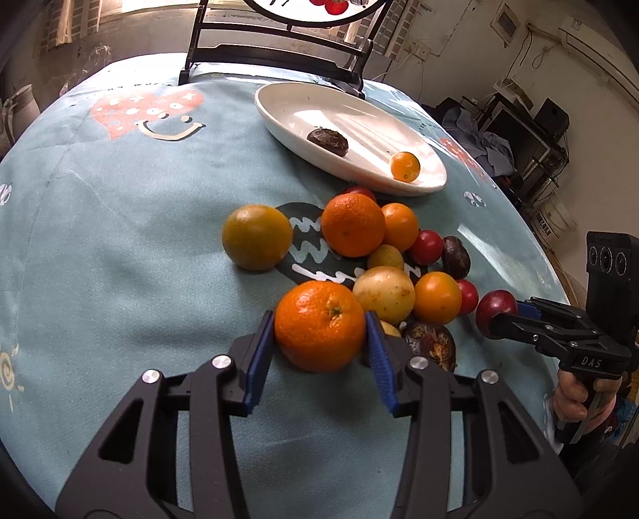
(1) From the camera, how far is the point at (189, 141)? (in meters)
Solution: 0.195
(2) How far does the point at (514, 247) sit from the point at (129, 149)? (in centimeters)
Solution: 50.1
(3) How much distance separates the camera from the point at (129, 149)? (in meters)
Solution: 0.159
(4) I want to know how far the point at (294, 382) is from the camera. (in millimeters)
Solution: 115
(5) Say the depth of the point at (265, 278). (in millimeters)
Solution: 144
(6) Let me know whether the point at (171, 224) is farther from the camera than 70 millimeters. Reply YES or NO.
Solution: YES
